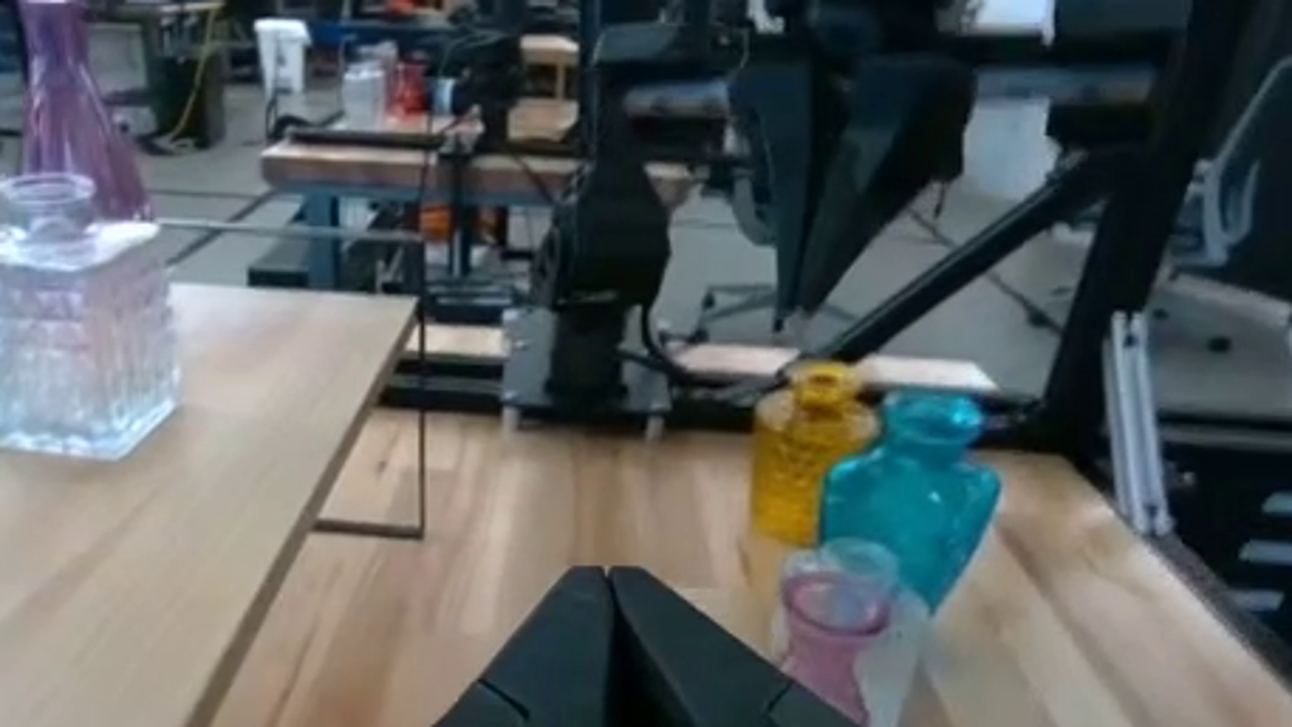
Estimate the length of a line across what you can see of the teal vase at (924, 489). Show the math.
Physical size ≈ 6.6 cm
Edge pixels: (867, 453), (984, 527)
Size in the image = sqrt((984 - 867)^2 + (527 - 453)^2) = 138 px
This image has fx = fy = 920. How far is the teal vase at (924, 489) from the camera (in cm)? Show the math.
Depth = focal length * physical size / size in the image = 920 * 6.6 / 138 = 44.0 cm
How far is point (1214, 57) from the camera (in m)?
0.556
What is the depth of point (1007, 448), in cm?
69.4
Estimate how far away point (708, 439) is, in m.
0.683
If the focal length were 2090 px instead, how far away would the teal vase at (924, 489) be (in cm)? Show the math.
Depth = focal length * physical size / size in the image = 2090 * 6.6 / 138 = 100.0 cm
